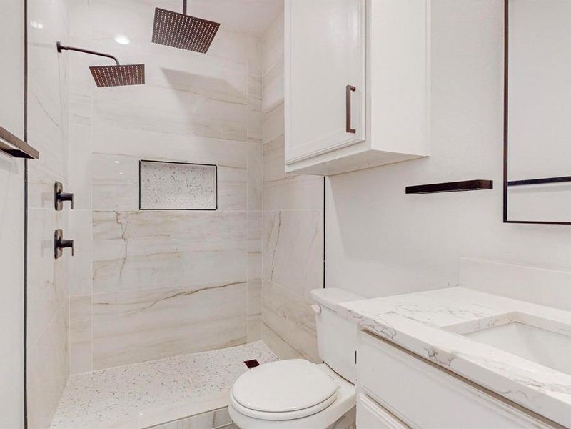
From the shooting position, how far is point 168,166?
2.39 meters

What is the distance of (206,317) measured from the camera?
2.48 m

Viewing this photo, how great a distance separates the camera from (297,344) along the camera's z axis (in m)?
2.10

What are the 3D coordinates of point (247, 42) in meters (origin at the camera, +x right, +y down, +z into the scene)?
(-0.31, -1.40, 2.62)

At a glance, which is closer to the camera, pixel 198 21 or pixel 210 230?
pixel 198 21

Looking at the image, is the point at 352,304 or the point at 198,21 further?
the point at 198,21

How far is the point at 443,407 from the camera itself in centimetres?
60

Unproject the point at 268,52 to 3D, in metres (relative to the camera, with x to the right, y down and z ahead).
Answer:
(-0.14, -1.29, 2.57)

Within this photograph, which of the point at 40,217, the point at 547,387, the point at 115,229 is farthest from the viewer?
the point at 115,229

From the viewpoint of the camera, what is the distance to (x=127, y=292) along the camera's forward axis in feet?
7.34

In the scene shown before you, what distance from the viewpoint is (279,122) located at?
237 cm

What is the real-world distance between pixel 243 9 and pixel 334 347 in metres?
2.27

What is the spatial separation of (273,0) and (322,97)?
1373 mm

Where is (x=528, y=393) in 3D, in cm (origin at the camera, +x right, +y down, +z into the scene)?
(35, 26, 46)

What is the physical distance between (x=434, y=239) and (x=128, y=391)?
6.32 ft

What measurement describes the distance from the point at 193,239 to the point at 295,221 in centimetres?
83

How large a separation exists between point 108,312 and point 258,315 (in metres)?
1.10

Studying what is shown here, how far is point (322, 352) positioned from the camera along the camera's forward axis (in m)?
1.56

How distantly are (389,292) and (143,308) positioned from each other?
5.69 feet

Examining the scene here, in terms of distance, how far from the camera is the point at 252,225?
2634 millimetres

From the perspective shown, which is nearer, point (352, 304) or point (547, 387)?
point (547, 387)

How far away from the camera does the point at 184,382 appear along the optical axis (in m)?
2.04

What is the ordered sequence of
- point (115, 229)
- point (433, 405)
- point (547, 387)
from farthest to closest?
point (115, 229)
point (433, 405)
point (547, 387)
